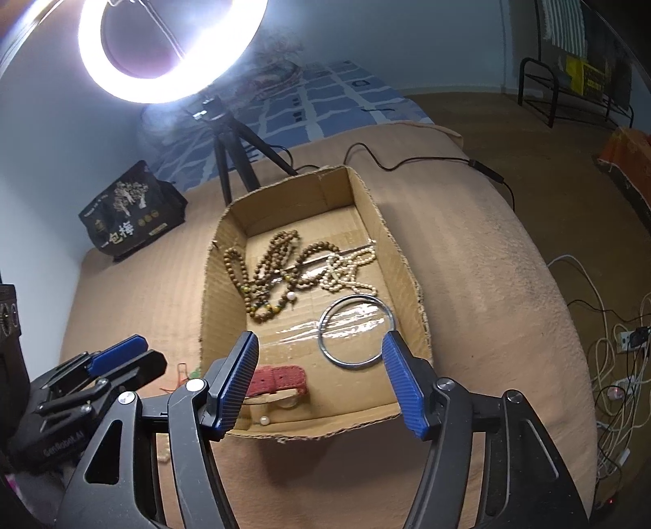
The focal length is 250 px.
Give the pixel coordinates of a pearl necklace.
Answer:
(350, 268)

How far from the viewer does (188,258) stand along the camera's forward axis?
1.166 ft

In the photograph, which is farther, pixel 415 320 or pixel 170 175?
pixel 170 175

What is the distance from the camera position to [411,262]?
24.7cm

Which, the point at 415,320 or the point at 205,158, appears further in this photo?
the point at 205,158

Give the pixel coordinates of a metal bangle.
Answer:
(356,331)

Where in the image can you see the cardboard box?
(407,260)

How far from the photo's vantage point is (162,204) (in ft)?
1.238

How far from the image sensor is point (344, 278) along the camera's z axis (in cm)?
25.3

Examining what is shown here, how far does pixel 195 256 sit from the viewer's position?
1.162ft

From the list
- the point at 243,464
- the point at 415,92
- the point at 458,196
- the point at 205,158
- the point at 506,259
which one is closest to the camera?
the point at 243,464

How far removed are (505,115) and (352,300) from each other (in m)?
1.516

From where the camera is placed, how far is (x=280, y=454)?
17.7 cm

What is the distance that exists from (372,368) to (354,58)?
1.549 metres

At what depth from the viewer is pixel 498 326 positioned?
0.607 ft

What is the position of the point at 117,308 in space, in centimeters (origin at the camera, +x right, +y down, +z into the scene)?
(-38.1, 7.1, 35.1)

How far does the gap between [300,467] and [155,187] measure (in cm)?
46.4

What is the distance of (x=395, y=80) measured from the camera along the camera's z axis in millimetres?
1151

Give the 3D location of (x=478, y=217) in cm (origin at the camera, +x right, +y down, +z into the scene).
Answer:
(19.2, -6.5, 25.5)

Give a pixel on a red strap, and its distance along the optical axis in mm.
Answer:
(280, 378), 161 mm

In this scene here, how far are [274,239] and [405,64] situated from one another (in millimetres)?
1525
